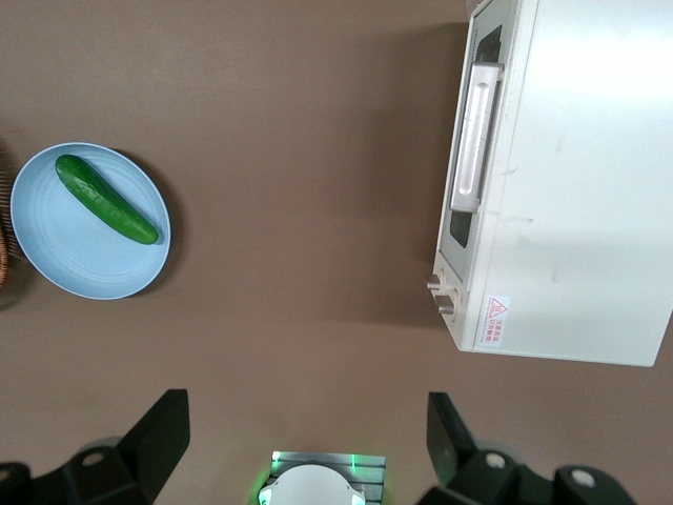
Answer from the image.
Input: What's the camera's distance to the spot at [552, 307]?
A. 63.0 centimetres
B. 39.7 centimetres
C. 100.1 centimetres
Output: B
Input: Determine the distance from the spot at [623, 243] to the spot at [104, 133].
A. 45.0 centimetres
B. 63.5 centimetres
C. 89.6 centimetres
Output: B
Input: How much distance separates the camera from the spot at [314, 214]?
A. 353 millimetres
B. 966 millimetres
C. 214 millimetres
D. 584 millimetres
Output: D
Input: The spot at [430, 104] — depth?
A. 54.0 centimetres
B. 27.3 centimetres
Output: A
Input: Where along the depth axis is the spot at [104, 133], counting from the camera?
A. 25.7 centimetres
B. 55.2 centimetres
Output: B
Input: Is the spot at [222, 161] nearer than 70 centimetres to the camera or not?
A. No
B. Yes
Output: B
